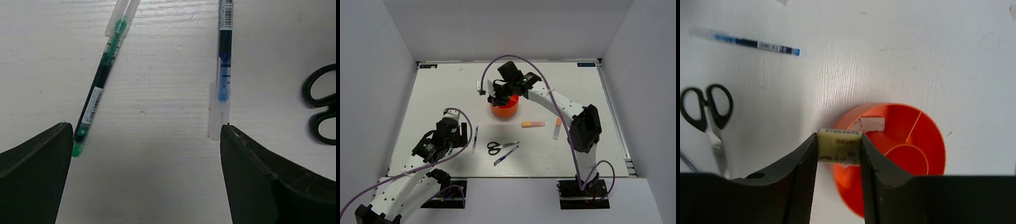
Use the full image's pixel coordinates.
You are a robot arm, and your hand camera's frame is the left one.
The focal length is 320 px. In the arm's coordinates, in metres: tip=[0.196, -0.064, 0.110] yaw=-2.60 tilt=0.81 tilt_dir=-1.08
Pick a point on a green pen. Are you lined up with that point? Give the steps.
Green pen: pixel (105, 72)
Going straight down, the gripper lands at: (144, 106)
Error right in the picture ≈ -0.030 m
Error up in the picture ≈ 0.026 m
Picture right, in the arm's axes = (cos(yaw), sin(yaw)) = (cos(-2.60), sin(-2.60)) = (-0.857, -0.516)
Picture up, in the arm's axes = (-sin(yaw), cos(yaw)) = (0.516, -0.857)
Move = error right × picture right + error up × picture up = -0.030 × (-0.857, -0.516) + 0.026 × (0.516, -0.857) = (0.039, -0.007) m
Goal = tip + move = (0.196, -0.064) + (0.039, -0.007) = (0.235, -0.071) m
Length of the move = √(0.039² + (-0.007)²) = 0.040 m
Lined up (within 0.02 m)? 0.040 ≥ 0.02, so no
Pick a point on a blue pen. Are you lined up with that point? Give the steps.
Blue pen: pixel (225, 32)
Going straight down, the gripper lands at: (144, 106)
Error right in the picture ≈ 0.061 m
Error up in the picture ≈ 0.057 m
Picture right, in the arm's axes = (cos(yaw), sin(yaw)) = (cos(-2.60), sin(-2.60)) = (-0.857, -0.516)
Picture up, in the arm's axes = (-sin(yaw), cos(yaw)) = (0.516, -0.857)
Move = error right × picture right + error up × picture up = 0.061 × (-0.857, -0.516) + 0.057 × (0.516, -0.857) = (-0.023, -0.080) m
Goal = tip + move = (0.196, -0.064) + (-0.023, -0.080) = (0.173, -0.144) m
Length of the move = √((-0.023)² + (-0.080)²) = 0.083 m
Lined up (within 0.02 m)? 0.083 ≥ 0.02, so no
